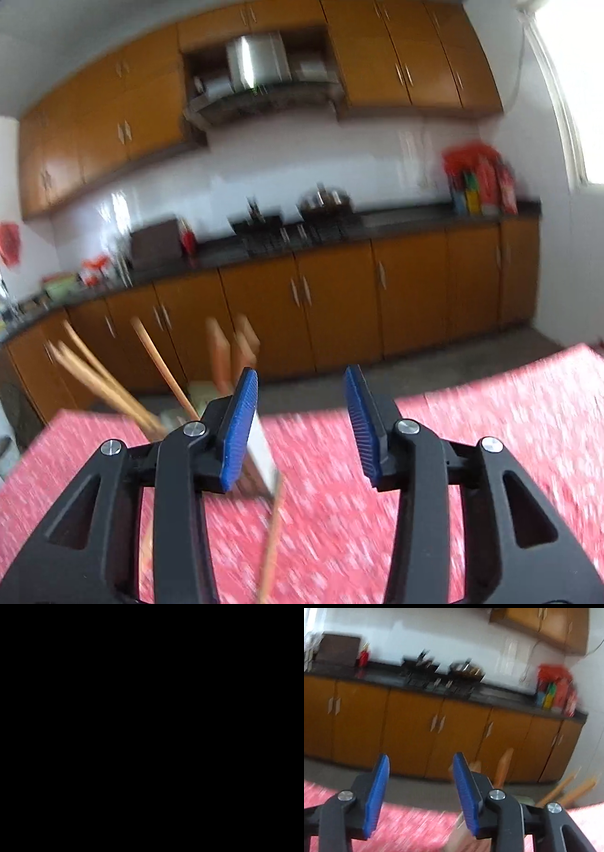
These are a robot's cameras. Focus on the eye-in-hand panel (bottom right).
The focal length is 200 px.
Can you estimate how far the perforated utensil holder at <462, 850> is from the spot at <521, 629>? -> 1.9m
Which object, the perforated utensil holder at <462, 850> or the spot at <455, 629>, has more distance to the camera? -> the spot at <455, 629>
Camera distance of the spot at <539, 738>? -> 1.7m
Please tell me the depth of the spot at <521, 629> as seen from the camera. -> 1.7m
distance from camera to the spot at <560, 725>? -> 1.7m
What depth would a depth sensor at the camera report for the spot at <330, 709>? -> 1.2m
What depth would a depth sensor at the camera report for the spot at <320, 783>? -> 1.1m
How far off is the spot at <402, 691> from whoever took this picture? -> 1.3m
